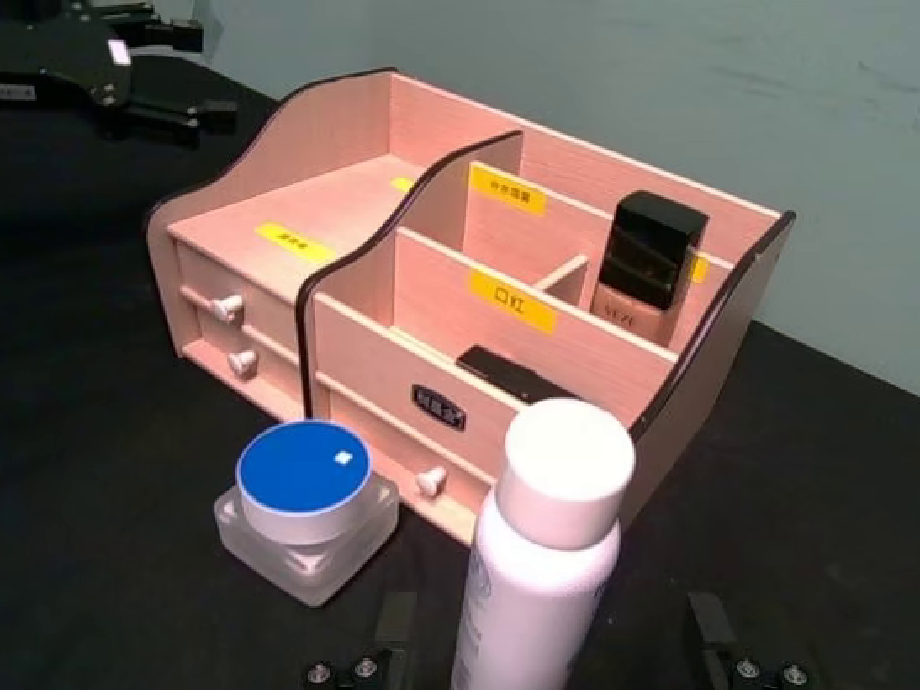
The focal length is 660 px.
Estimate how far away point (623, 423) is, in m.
0.311
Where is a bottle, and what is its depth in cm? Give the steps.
Location: (545, 542)
Endpoints: (471, 550), (601, 594)
Size in pixels = √((601 - 471)² + (594 - 550)²) = 137 px
True size ≈ 3.9 cm
Depth = focal length · true size / size in pixels = 660 · 3.9 / 137 = 18.8 cm
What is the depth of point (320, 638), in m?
0.273
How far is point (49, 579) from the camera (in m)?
0.276
